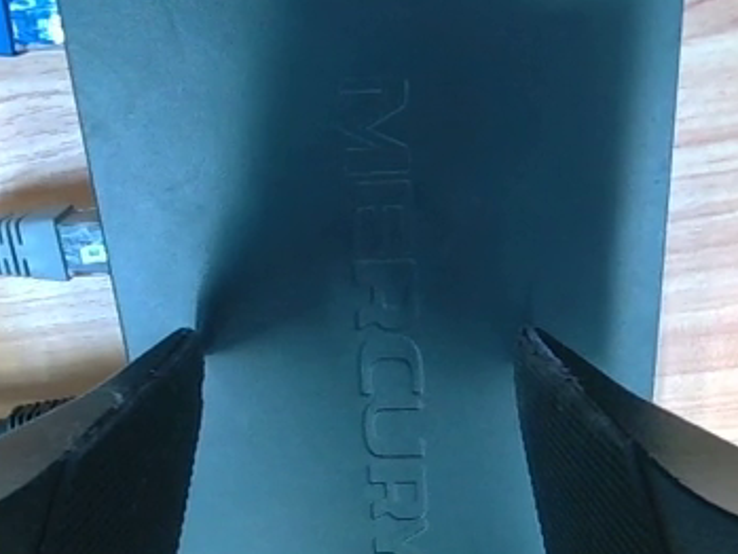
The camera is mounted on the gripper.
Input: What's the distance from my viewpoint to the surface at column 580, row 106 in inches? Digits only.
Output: 5.2
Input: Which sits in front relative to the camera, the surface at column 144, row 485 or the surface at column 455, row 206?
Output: surface at column 144, row 485
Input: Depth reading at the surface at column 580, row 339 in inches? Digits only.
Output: 5.9
